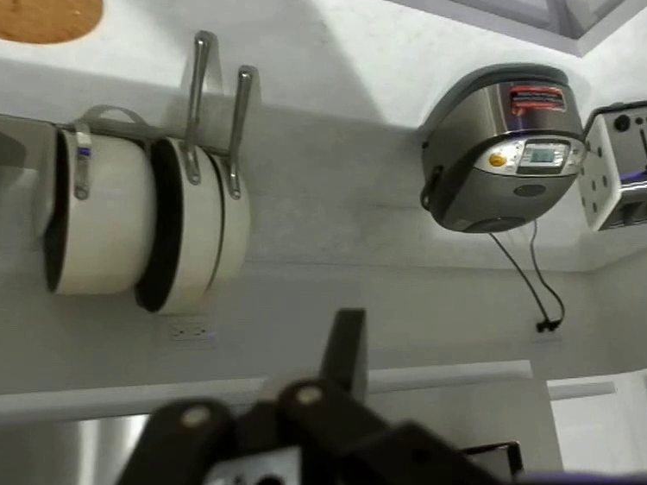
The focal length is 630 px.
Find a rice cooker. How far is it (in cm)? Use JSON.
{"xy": [504, 151], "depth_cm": 99.4}
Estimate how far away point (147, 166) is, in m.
1.010
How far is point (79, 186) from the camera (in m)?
0.908
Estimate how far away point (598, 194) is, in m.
1.300
